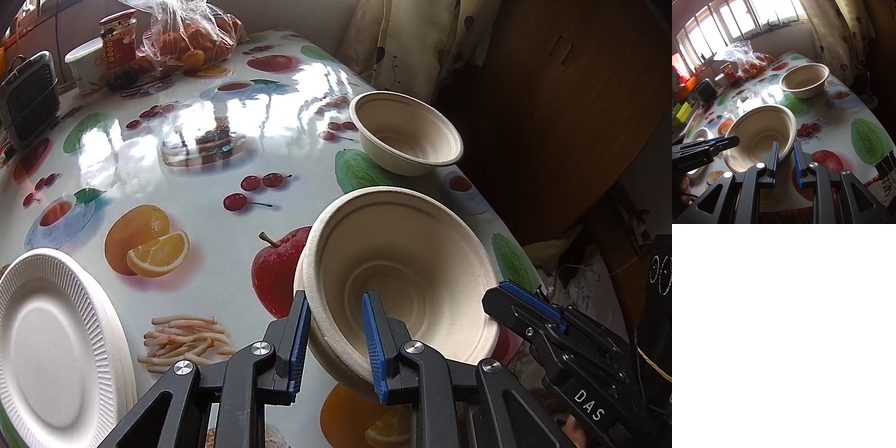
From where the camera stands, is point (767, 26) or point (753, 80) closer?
point (753, 80)

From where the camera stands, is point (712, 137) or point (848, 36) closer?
point (712, 137)

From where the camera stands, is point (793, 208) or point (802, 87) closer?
point (793, 208)

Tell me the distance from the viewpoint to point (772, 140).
roughly 18.6 cm

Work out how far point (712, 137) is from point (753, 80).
roughly 33.0 cm

